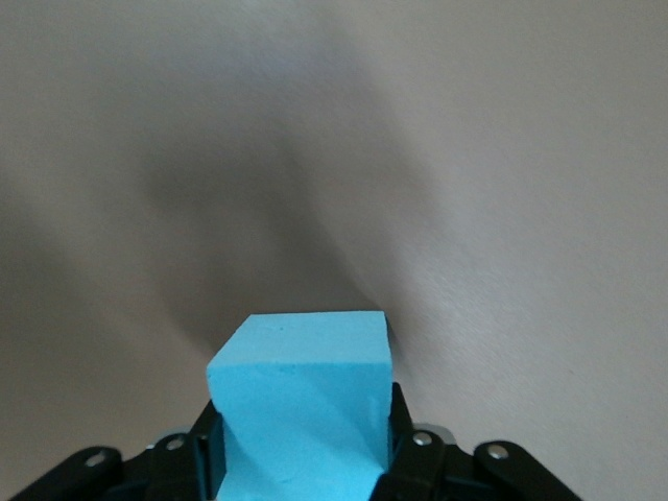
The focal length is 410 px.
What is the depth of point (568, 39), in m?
0.17
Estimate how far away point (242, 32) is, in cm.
17.4
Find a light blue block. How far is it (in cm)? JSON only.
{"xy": [300, 381], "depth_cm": 12.8}
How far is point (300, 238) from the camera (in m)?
0.18
